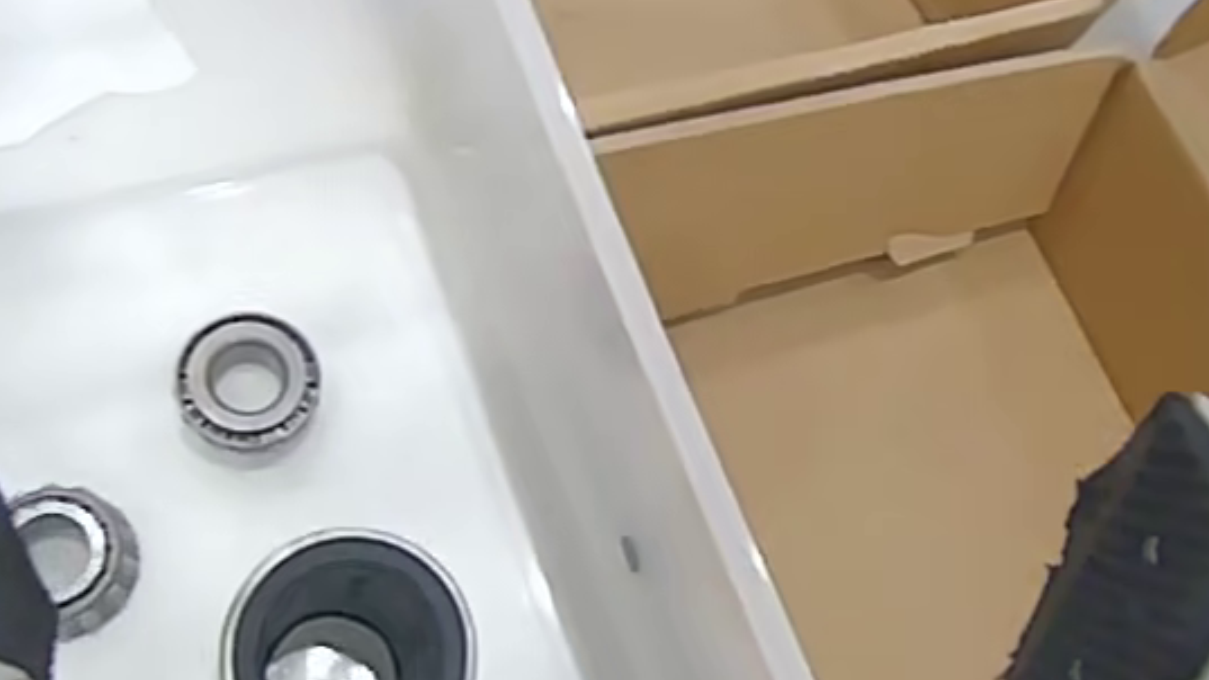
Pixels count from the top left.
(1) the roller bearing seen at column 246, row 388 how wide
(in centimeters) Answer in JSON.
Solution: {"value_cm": 3.7}
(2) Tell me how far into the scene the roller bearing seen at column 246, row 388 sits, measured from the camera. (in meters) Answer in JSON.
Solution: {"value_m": 0.302}
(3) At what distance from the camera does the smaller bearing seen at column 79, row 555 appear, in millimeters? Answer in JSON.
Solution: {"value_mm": 270}
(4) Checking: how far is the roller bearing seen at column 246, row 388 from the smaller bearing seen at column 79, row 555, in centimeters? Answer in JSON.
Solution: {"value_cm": 6.2}
